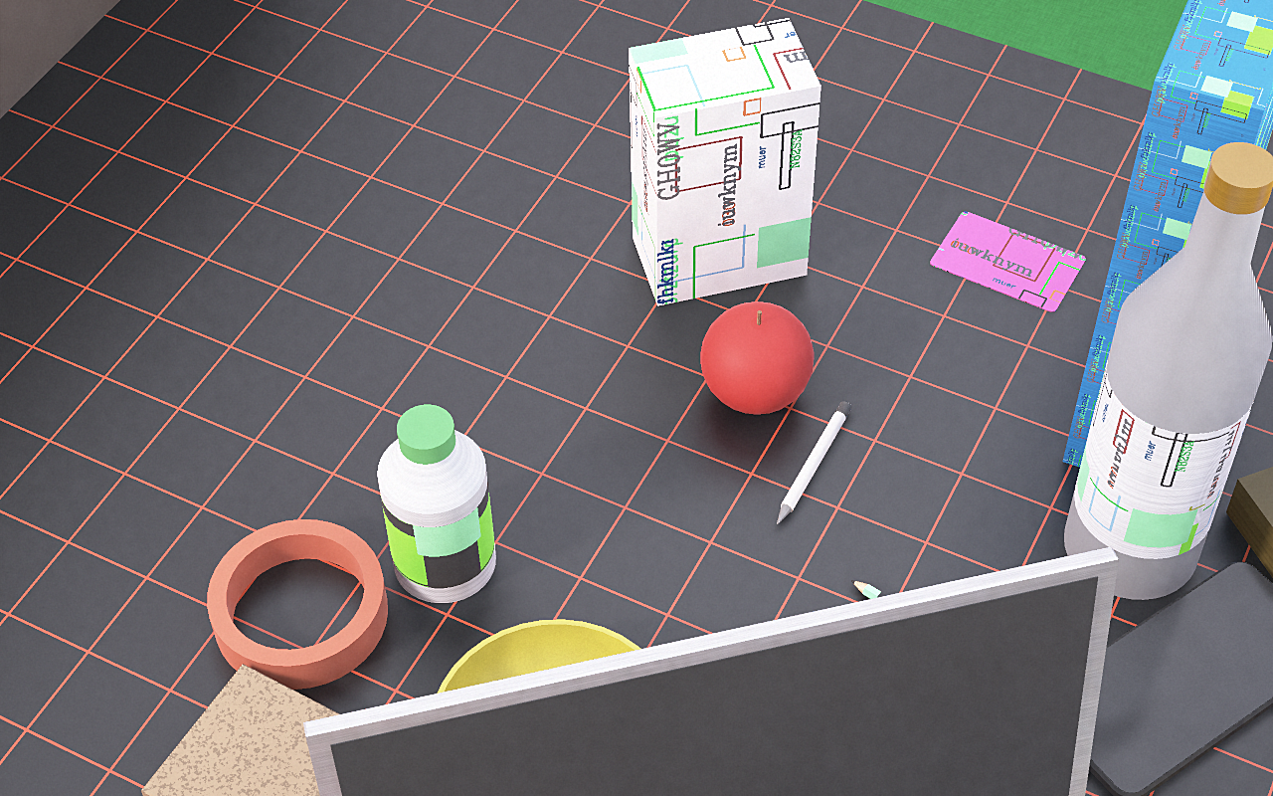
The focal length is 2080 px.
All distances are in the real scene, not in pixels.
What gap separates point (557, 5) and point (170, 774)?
656mm

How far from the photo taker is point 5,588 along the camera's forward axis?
3.858ft

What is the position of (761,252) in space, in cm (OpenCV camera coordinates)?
(7.7, -9.0, 129.0)

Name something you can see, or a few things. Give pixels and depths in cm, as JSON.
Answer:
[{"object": "box", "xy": [722, 159], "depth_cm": 121.9}, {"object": "card", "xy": [1008, 261], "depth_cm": 132.4}]

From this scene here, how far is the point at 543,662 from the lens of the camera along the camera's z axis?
1122 mm

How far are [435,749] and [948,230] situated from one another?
60.3 cm

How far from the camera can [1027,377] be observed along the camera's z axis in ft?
4.147

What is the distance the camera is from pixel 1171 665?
1.125 m

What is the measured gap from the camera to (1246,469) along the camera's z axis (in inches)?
47.96

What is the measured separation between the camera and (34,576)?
1.181 m

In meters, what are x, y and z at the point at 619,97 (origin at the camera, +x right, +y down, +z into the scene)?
(-0.012, -0.206, 1.426)

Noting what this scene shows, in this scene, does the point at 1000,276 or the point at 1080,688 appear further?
the point at 1000,276

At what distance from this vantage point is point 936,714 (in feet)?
3.101

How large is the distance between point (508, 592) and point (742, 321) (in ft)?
0.685

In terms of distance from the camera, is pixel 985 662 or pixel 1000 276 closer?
pixel 985 662

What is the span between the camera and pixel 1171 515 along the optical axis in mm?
1100

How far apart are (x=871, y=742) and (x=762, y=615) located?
0.713ft
